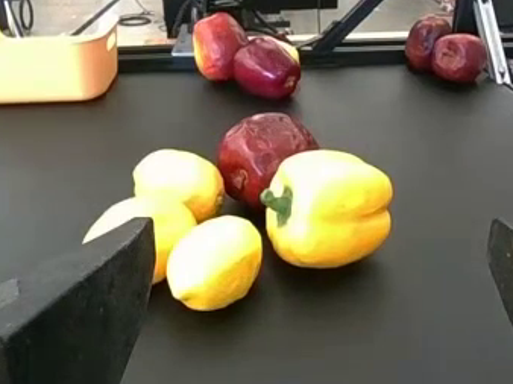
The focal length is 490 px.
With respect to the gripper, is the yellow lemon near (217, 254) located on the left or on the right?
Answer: left
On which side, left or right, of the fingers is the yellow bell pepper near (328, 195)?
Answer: right
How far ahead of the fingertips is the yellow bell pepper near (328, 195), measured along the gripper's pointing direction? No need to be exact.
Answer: approximately 179 mm
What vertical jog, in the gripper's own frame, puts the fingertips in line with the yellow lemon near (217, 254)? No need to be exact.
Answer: down: 100 mm
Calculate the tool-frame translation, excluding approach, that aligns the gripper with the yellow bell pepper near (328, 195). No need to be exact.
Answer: right: 19 mm; down: 72 mm
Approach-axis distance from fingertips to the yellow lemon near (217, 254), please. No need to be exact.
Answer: approximately 155 mm
